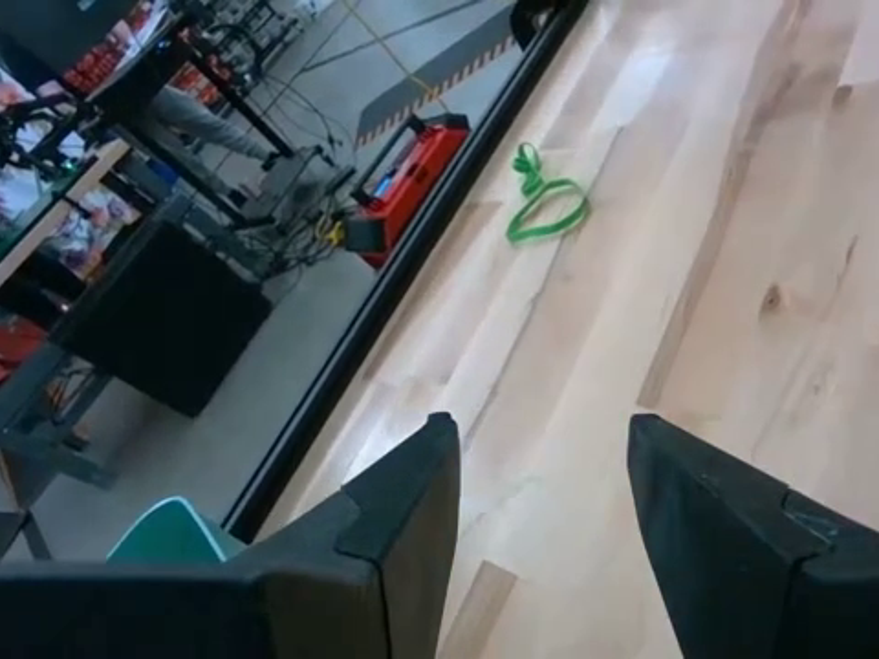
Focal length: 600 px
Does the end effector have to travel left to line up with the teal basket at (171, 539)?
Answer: Yes
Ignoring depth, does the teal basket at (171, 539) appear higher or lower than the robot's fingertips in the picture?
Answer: In the picture, the teal basket at (171, 539) appears lower than the robot's fingertips.
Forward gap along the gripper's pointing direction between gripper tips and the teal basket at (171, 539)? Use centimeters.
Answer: I'd say 17.7 centimeters.
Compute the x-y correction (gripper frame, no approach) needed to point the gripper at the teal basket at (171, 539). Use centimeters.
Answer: It's 19.2 centimeters left and 16.7 centimeters down in the gripper's frame.
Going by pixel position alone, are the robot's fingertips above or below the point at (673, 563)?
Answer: In the picture, the robot's fingertips are above the point at (673, 563).
